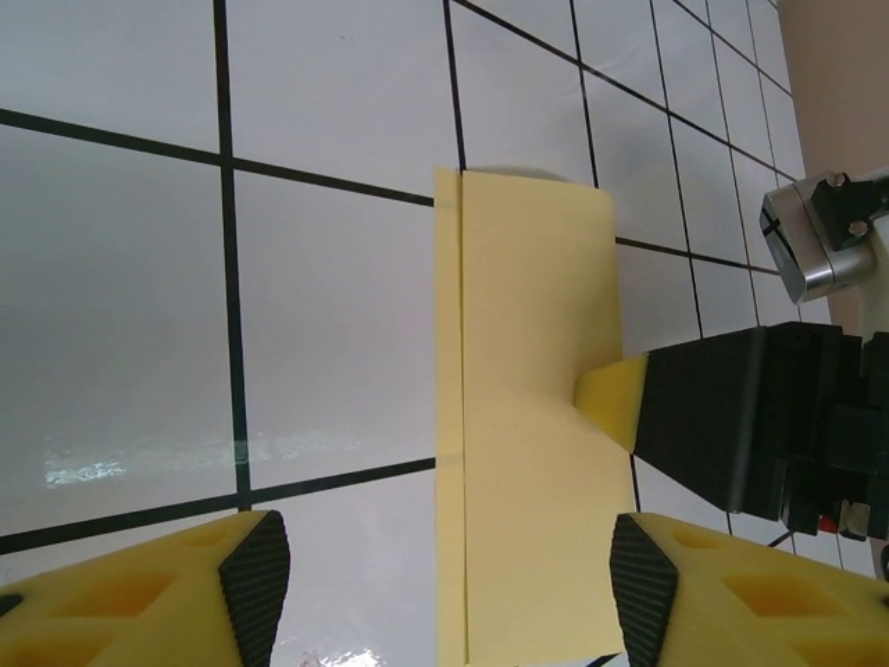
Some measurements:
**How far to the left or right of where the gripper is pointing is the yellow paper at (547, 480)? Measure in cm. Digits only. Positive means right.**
+4.4

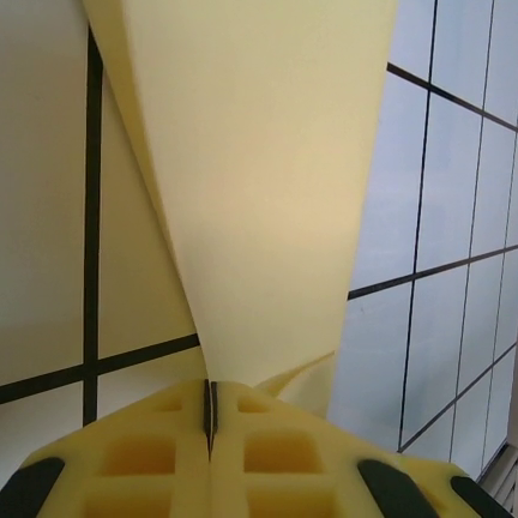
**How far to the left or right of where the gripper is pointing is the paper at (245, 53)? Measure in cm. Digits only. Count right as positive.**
+1.0

